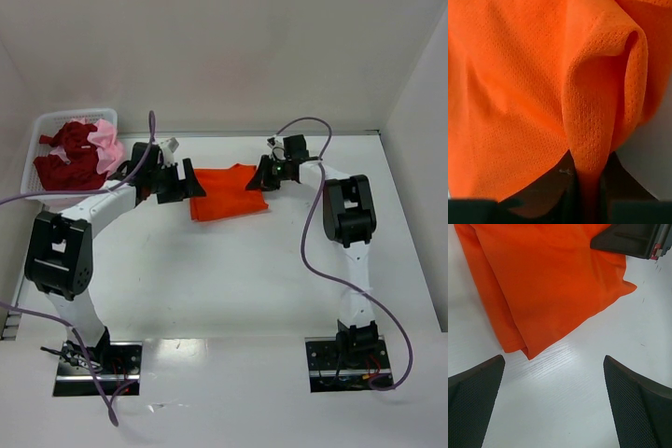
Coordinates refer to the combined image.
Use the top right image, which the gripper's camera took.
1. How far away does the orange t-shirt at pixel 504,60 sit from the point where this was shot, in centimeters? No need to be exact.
about 15 centimeters
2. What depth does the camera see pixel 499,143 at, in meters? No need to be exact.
about 0.17 meters
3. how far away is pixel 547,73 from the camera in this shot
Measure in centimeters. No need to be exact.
about 14 centimeters
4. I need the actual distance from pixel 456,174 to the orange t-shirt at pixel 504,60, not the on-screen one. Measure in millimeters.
about 92 millimeters
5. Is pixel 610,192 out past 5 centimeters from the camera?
yes
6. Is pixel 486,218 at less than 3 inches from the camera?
yes
